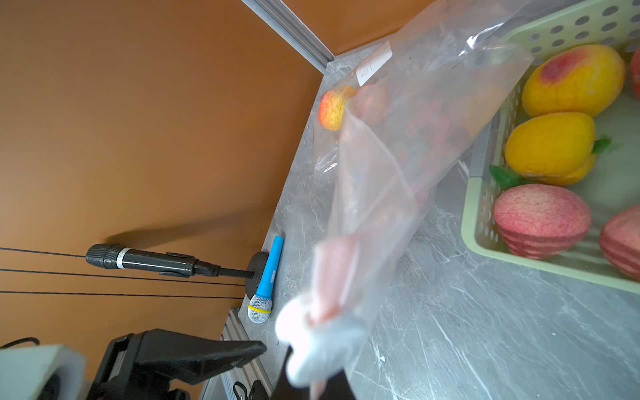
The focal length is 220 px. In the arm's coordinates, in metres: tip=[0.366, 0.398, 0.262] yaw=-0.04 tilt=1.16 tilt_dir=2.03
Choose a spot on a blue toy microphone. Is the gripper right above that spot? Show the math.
Blue toy microphone: pixel (266, 276)
Going straight down, the gripper lands at: (480, 323)
Gap right in the image ≈ -0.385 m
Gap up in the image ≈ 0.082 m
Image right, in the arm's axes = (cos(yaw), sin(yaw)) = (cos(-0.04), sin(-0.04)) = (0.999, -0.040)
Image up, in the arm's axes = (-sin(yaw), cos(yaw)) = (0.040, 0.999)
Move = gap right × image right + gap up × image up = -0.385 × (0.999, -0.040) + 0.082 × (0.040, 0.999) = (-0.381, 0.097) m
New position = tip + move = (0.366, 0.398) + (-0.381, 0.097) = (-0.015, 0.495) m
Length of the move = √((-0.381)² + 0.097²) = 0.393 m
Lined up (within 0.02 m)? 0.393 ≥ 0.02, so no
